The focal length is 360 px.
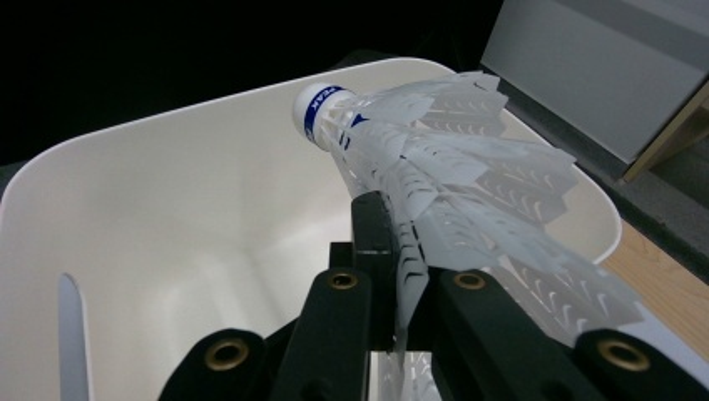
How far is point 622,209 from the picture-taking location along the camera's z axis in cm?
122.2

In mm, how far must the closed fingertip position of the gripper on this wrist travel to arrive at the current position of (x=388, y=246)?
32

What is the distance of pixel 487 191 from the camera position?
0.129 m

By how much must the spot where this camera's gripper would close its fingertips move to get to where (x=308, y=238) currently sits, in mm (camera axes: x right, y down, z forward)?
(-49, 27, 212)

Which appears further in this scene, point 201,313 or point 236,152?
point 201,313

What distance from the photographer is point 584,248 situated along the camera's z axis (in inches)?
7.30

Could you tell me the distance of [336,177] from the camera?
312 mm

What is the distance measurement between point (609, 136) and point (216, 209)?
1433 mm

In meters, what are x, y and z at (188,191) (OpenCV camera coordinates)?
(-0.112, -0.006, 0.245)

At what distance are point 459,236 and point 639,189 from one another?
155.4 centimetres

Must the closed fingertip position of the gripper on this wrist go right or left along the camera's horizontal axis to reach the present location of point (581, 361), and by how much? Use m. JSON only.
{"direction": "right", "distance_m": 0.026}

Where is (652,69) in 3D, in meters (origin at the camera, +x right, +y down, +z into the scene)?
(0.901, -0.394, 1.086)

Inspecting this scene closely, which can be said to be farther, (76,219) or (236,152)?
(236,152)

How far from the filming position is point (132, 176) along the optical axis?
216 millimetres

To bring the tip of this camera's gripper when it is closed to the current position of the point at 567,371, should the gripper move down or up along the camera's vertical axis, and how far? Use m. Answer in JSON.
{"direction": "down", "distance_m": 0.017}

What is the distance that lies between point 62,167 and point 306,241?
0.182 metres

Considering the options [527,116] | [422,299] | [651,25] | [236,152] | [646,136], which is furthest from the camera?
[527,116]

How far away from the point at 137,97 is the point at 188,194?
866mm

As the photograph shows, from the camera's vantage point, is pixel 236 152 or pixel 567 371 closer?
pixel 567 371

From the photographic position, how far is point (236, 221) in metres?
0.286

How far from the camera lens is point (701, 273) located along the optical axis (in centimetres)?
107.7

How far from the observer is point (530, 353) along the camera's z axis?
0.052 metres

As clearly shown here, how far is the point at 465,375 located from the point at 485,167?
8.1 centimetres

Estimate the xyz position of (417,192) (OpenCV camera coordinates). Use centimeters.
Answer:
(1.8, -0.2, 10.5)

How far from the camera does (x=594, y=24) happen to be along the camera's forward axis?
116.5 cm

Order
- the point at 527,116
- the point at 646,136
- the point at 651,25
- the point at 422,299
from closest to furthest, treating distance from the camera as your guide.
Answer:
the point at 422,299, the point at 651,25, the point at 646,136, the point at 527,116

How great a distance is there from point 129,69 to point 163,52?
0.090 meters
